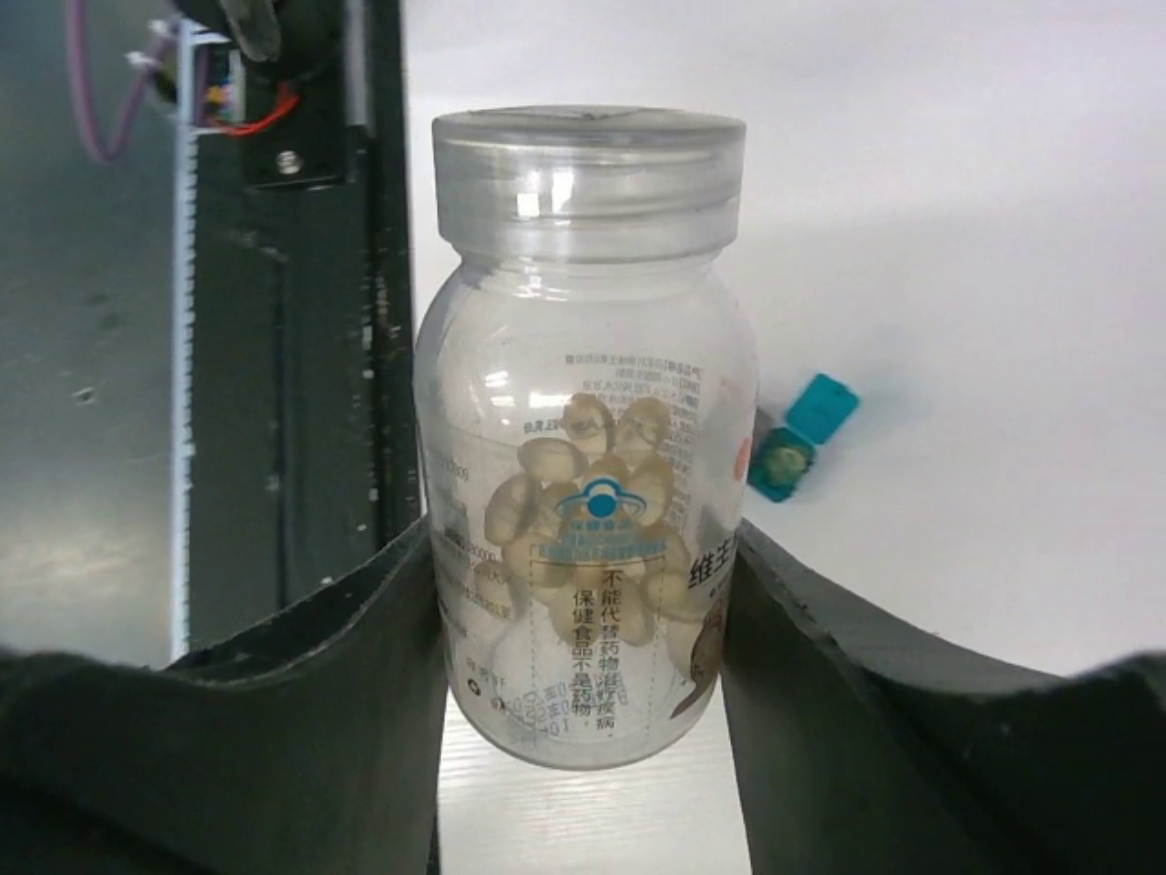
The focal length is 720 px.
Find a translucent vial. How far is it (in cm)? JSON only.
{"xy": [585, 383], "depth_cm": 8.8}
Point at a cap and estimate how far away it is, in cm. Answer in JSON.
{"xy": [572, 183], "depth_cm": 7.8}
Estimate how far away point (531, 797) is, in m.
0.408
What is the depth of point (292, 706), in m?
0.063
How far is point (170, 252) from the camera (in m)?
0.474
